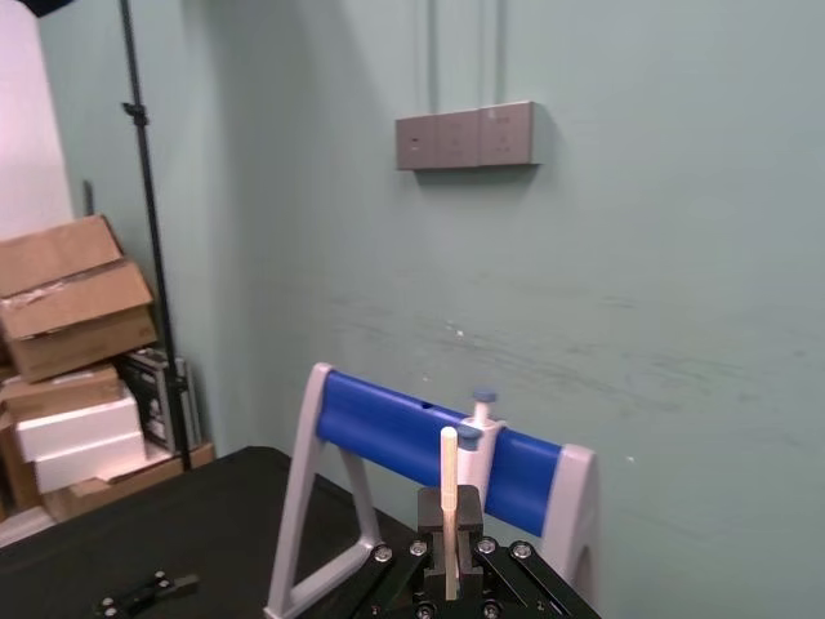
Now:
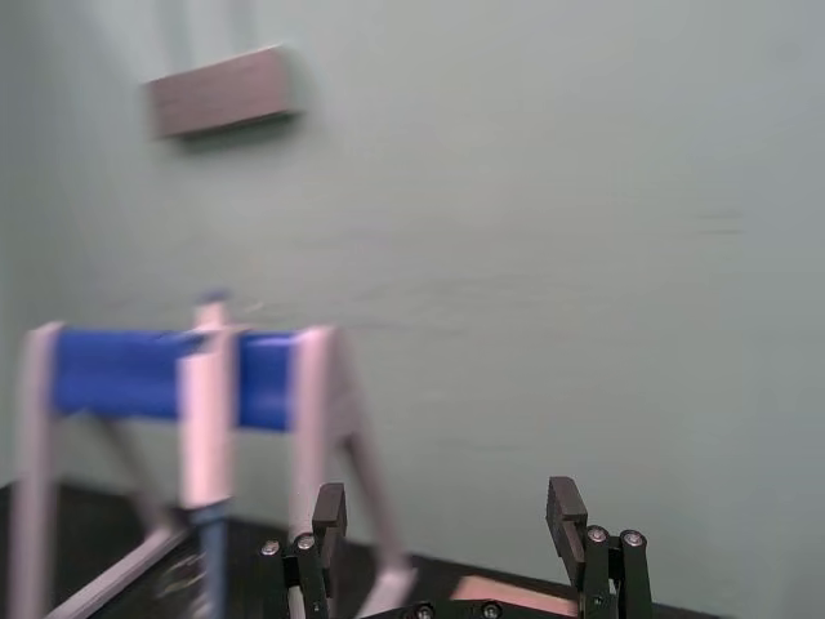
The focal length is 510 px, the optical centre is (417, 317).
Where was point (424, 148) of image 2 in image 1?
[670, 219]
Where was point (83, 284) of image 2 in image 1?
[311, 280]
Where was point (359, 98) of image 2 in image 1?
[606, 158]
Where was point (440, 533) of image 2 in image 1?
[604, 594]
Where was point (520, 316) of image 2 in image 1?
[746, 411]
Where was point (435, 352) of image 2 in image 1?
[637, 422]
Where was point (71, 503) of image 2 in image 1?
hidden
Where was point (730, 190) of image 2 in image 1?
out of view
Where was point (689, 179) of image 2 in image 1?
out of view
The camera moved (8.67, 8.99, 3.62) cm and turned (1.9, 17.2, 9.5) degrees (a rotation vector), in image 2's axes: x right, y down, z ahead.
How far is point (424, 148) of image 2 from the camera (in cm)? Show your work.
Same point in image 1: (670, 219)
Lens distortion: small
With the camera's turn undone = (670, 219) rotated by (-1.9, -17.2, -9.5) degrees = (483, 220)
Disparity in y = 220 - 148 = 72 px
Pixels from centre = 220 - 317 = -97 px
Depth = (focal length · move down - pixels from centre · move ahead) / disparity = (510 · 8.99 - (-97) · 3.62) / 72 = (4584.9 - (-351.14)) / 72 = 4936.04 / 72 = 68.6 cm
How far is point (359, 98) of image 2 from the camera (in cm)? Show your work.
Same point in image 1: (606, 158)
Lens distortion: small
With the camera's turn undone = (606, 158) rotated by (-1.9, -17.2, -9.5) degrees = (419, 170)
Disparity in y = 170 - 98 = 72 px
Pixels from centre = 170 - 317 = -147 px
Depth = (focal length · move down - pixels from centre · move ahead) / disparity = (510 · 8.99 - (-147) · 3.62) / 72 = (4584.9 - (-532.14)) / 72 = 5117.04 / 72 = 71.1 cm
